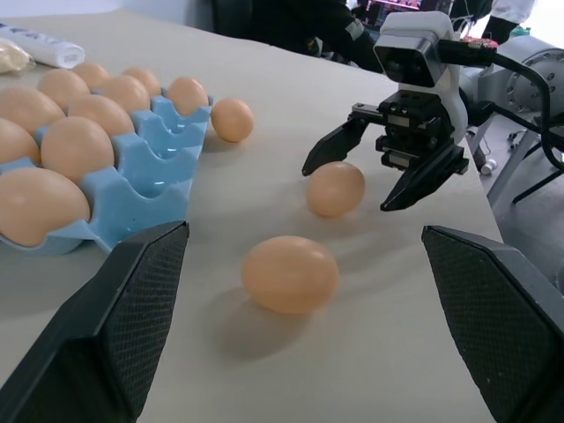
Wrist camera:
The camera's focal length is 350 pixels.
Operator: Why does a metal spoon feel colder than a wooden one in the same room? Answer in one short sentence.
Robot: Metal conducts heat away from your hand faster than wood does.
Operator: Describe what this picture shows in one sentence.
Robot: Two black grippers are near loose brown eggs on a pale table, with a light-blue carton of eggs to the left.
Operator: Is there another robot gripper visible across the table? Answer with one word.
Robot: Yes
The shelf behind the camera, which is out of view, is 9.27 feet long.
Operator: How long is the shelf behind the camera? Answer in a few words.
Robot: 9.27 feet long
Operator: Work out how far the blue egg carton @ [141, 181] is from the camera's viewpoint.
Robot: 228 mm
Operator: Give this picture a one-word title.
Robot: Eggs
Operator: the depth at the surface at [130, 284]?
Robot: 66 mm
